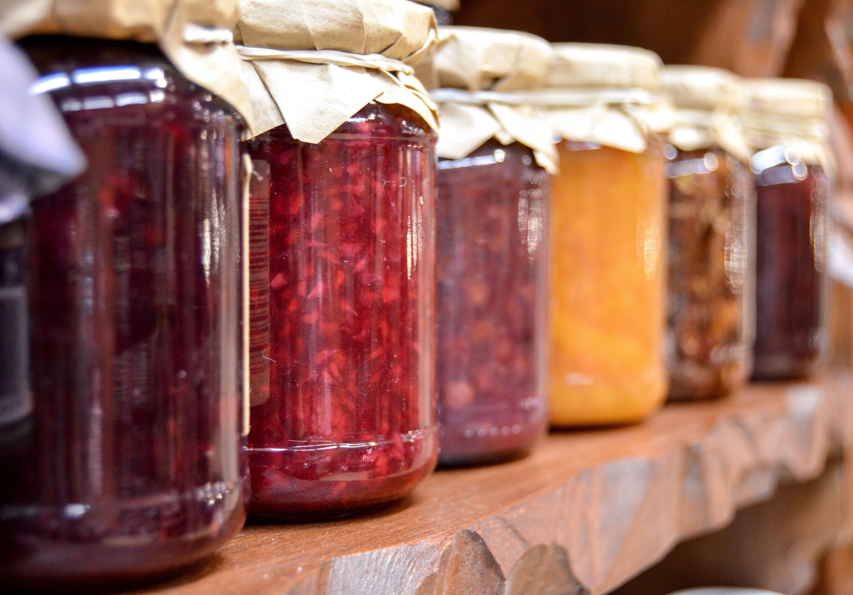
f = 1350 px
Prompt: Camera distance of the paper cover on jar near (488, 90)?
Response: Roughly 446 mm.

Prompt: Point (174, 156) vs the glass jar near (344, 313): is the first one nearer the camera?
Response: Yes.

Prompt: What's the range from the camera to the blurred jar in background near (490, 245)?
Response: Roughly 444 mm.

